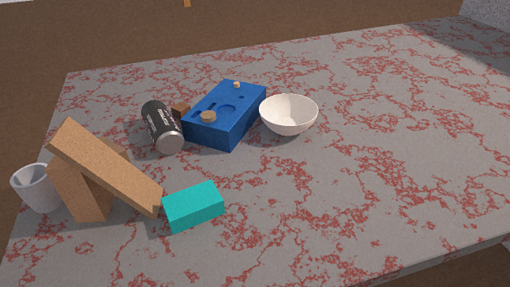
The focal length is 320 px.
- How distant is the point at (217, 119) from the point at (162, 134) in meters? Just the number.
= 0.11
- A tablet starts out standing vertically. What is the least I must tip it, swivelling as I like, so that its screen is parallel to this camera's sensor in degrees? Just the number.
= 39
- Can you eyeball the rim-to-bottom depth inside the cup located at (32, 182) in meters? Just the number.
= 0.06
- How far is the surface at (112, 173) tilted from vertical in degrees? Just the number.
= 32
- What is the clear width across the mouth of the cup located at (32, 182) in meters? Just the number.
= 0.04
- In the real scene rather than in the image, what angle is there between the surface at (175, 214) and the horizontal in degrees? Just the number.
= 1
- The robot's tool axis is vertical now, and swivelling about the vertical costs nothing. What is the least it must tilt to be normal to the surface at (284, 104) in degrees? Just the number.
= 59
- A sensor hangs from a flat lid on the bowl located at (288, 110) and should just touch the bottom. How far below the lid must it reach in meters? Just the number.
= 0.04
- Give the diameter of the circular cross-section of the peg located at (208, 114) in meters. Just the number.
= 0.03
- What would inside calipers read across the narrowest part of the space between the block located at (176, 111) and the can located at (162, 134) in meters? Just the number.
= 0.01
